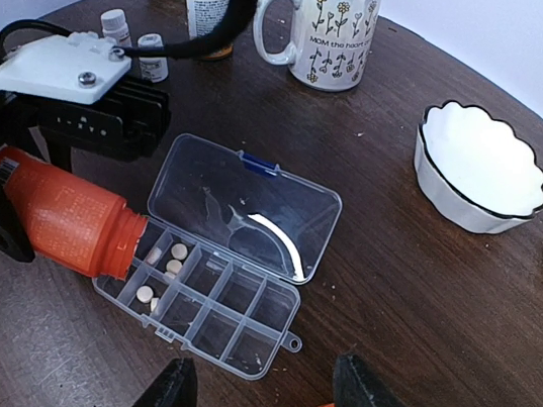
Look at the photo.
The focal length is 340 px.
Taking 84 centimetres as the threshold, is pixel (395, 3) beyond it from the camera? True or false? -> False.
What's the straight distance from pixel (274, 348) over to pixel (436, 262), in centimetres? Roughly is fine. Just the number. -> 14
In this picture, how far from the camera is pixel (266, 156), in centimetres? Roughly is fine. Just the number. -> 30
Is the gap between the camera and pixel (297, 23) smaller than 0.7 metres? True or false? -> True.
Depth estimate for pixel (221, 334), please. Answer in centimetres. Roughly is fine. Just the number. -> 20
